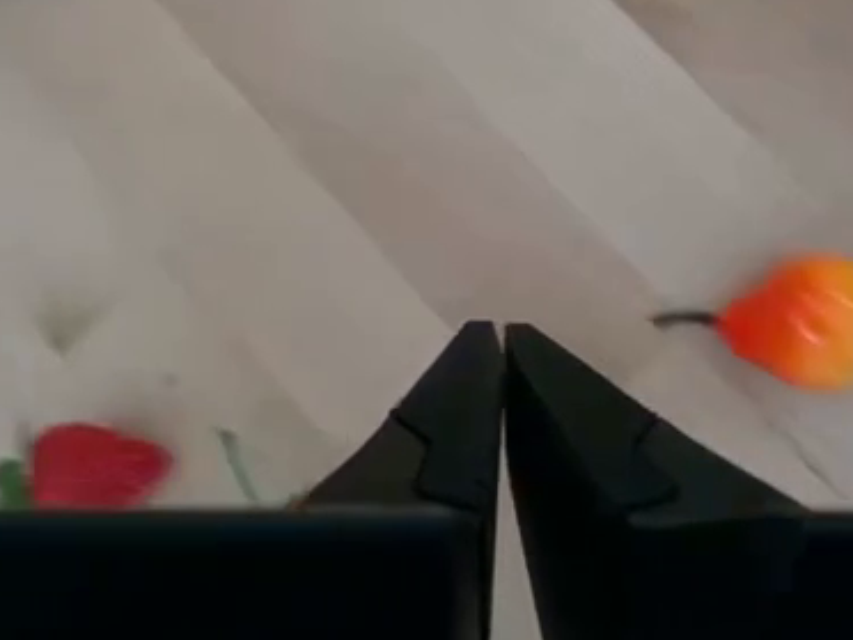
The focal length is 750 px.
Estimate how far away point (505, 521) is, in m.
0.199
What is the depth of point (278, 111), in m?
0.217
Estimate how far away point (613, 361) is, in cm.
19.6
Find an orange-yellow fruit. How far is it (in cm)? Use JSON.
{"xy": [796, 326], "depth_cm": 16.8}
